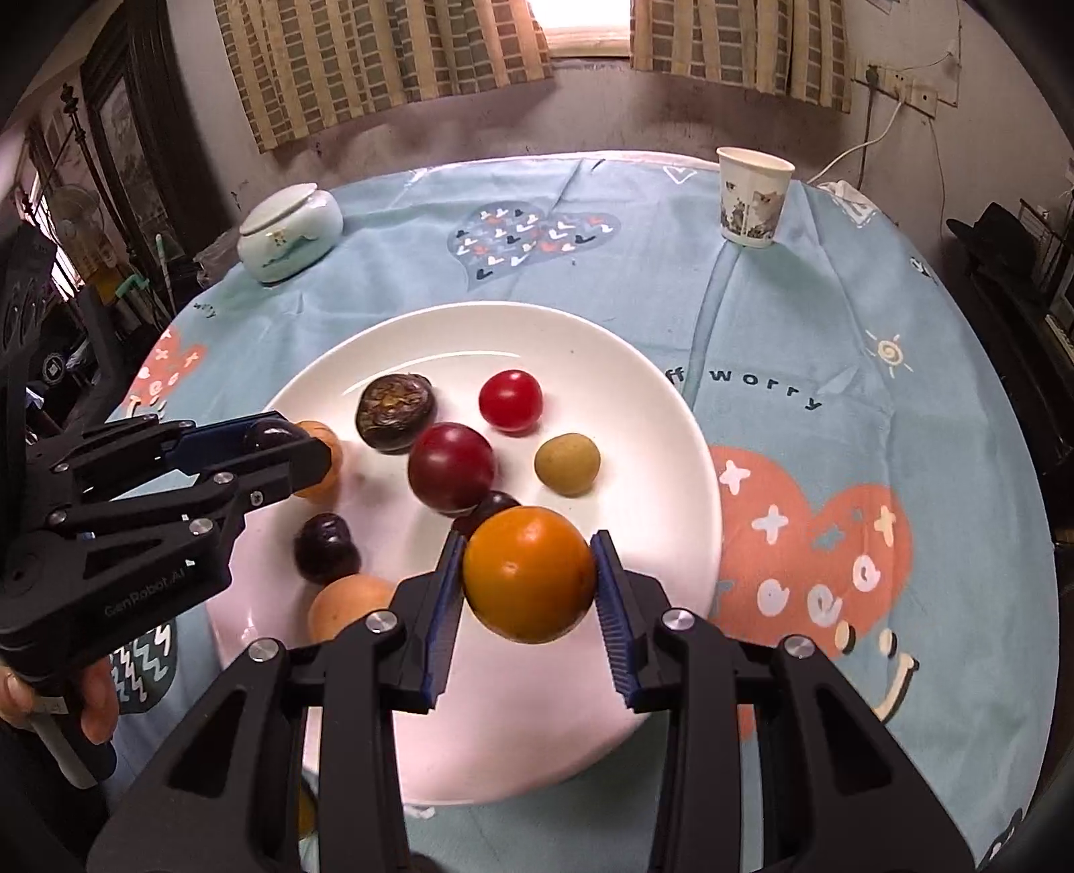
[request] If you're looking at the small dark fruit near column 326, row 553 in the image and want to look at the small tan round fruit near column 568, row 462 next, which way do you shift your gaze, left or right?
[reply] right
[request] Which edge of the photo, right or left, is the small dark fruit near column 326, row 553 nearer to?
[reply] left
